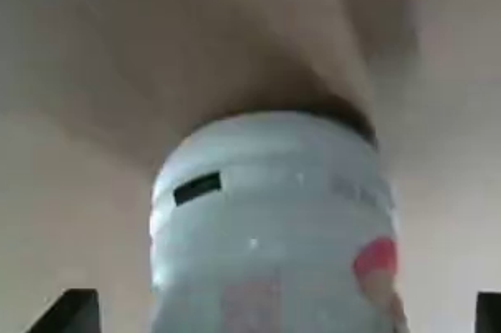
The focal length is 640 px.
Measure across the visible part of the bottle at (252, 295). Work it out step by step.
Actual size ≈ 5.3 cm
Edge pixels: (155, 295), (397, 295)
Size in the image = 397 - 155 = 242 px
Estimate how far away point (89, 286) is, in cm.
23.6
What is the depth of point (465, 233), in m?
0.227
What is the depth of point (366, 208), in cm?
14.9
